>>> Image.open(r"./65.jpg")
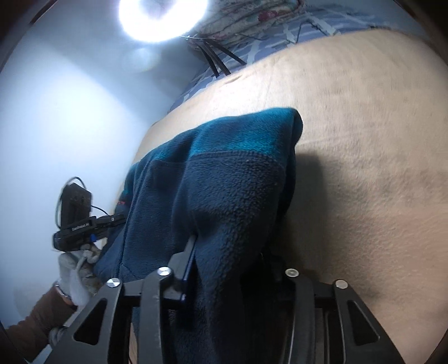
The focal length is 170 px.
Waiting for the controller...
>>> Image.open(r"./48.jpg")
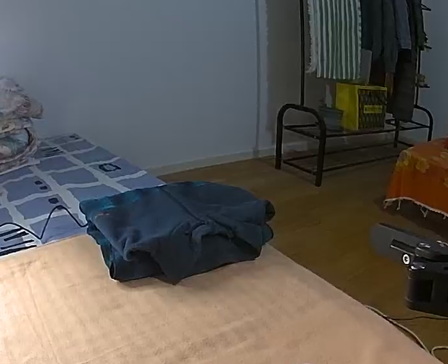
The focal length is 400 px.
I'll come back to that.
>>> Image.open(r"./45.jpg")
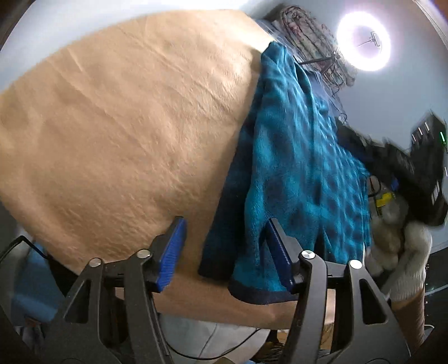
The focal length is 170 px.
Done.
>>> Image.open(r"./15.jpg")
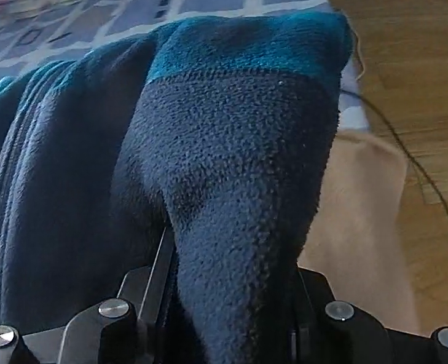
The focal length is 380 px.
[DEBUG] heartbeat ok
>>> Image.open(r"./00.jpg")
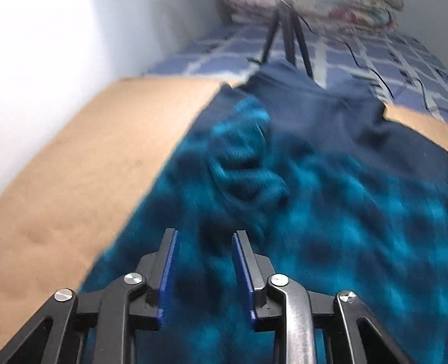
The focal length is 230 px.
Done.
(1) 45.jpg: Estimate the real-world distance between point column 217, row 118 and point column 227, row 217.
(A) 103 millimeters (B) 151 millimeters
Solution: A
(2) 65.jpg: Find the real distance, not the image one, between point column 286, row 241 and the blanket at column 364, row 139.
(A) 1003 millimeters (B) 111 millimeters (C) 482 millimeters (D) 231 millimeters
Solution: B
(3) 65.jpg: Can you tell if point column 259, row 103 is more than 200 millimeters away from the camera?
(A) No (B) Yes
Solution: B
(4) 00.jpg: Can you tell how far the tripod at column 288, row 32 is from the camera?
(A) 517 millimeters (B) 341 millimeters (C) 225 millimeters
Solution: B
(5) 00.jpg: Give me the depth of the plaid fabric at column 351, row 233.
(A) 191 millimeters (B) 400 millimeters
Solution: A
